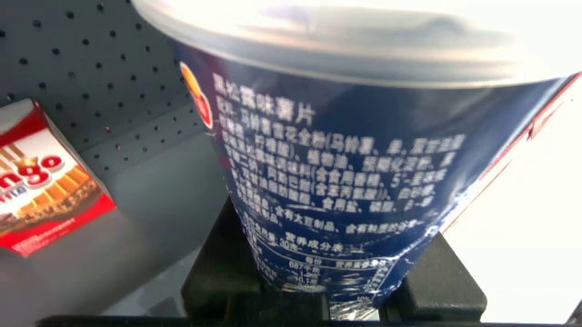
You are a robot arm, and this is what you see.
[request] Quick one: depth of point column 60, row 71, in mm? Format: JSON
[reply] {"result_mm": 246}
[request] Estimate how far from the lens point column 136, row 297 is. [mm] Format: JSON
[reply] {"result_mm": 278}
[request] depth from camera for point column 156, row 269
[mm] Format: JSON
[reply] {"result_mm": 296}
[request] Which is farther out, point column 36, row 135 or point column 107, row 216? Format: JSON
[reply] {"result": "point column 107, row 216"}
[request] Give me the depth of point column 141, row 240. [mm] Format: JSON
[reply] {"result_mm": 310}
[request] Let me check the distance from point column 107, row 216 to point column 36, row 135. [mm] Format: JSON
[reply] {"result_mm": 126}
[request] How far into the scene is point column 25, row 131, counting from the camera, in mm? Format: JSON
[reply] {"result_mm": 214}
